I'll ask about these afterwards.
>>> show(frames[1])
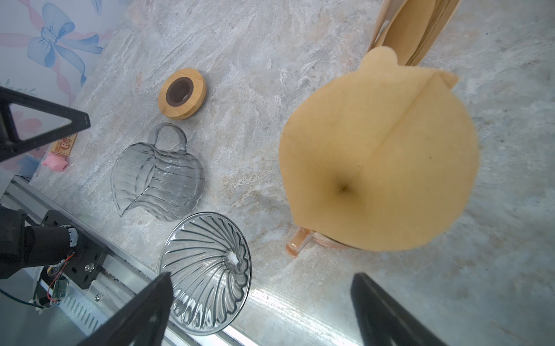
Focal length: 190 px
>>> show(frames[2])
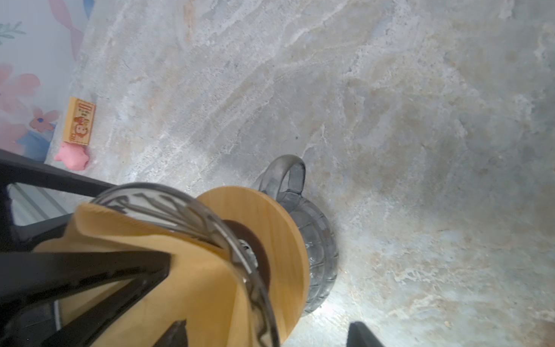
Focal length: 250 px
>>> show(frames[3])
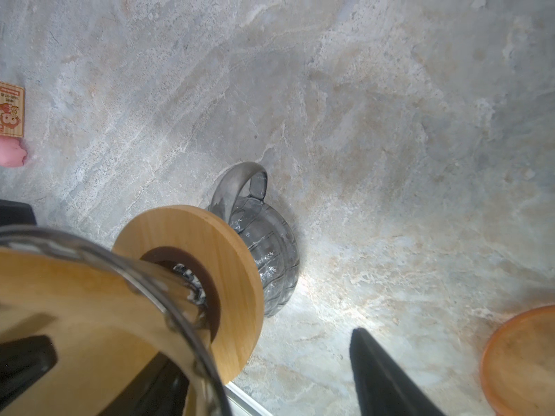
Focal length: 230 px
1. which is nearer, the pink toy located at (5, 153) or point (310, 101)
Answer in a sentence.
Of the pink toy located at (5, 153) and point (310, 101), the one in front from the camera's view is point (310, 101).
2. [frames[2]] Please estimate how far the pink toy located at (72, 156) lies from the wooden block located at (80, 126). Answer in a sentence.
A straight line from the pink toy located at (72, 156) to the wooden block located at (80, 126) would be 0.043m long.
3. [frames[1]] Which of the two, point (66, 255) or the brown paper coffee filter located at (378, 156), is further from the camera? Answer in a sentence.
Ranking point (66, 255) and the brown paper coffee filter located at (378, 156) by depth, the farther comes out as point (66, 255).
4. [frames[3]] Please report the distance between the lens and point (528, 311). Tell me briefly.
Point (528, 311) appears at a camera distance of 0.169m.
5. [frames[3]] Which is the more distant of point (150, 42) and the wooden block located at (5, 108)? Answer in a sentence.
Comparing how far point (150, 42) and the wooden block located at (5, 108) are from the camera, the farther is the wooden block located at (5, 108).
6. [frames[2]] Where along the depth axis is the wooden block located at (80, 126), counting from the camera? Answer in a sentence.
The camera sees the wooden block located at (80, 126) at a depth of 0.366m.
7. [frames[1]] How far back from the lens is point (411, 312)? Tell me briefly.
In camera coordinates, point (411, 312) has a depth of 0.209m.
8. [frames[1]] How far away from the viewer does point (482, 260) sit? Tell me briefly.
The image puts point (482, 260) at a depth of 0.204m.
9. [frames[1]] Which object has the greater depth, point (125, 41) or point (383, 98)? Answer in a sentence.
Out of point (125, 41) and point (383, 98), the one further from the camera is point (125, 41).
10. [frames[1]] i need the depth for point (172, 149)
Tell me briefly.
The z-distance from the camera to point (172, 149) is 0.371m.
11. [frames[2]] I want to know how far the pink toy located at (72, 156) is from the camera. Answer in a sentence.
Relative to the camera, the pink toy located at (72, 156) sits at a depth of 0.361m.
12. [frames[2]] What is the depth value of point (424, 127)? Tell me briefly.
Point (424, 127) lies at roughly 0.223m from the camera.
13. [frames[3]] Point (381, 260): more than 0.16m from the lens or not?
yes
